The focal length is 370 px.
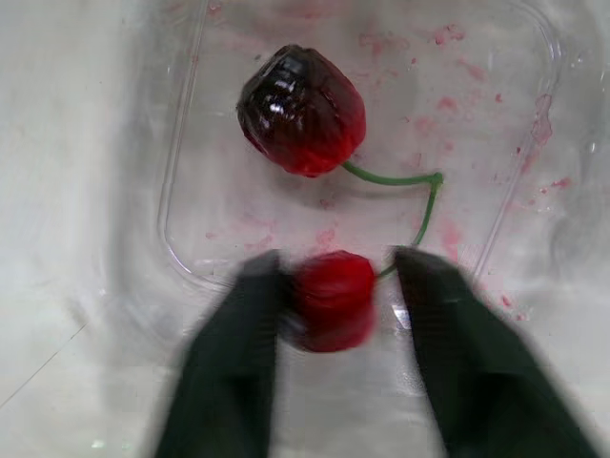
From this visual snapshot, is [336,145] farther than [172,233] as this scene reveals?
No

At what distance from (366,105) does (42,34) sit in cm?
9.1

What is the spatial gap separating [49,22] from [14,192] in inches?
1.93

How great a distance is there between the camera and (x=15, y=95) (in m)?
0.10

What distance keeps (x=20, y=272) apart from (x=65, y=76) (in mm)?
62

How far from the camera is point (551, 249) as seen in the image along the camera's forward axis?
0.395 ft

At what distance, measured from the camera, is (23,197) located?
0.11m

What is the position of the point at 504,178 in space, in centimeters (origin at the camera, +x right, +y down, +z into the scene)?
(6.2, -1.5, 11.5)

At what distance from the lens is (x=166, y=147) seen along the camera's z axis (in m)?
0.11

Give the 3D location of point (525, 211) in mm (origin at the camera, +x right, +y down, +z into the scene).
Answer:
(71, -5, 118)

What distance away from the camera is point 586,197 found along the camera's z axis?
0.12 metres

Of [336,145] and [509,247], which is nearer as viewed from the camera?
[336,145]

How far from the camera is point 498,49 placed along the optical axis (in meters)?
0.11

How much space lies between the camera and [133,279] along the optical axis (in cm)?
11.7

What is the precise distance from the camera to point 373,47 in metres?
0.10

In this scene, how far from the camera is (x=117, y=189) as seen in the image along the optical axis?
11.0cm

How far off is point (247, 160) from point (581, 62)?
0.334 ft

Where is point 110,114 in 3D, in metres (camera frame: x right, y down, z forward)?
(-0.055, -0.032, 0.105)

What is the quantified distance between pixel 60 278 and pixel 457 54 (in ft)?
0.45

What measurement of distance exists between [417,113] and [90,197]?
101 mm
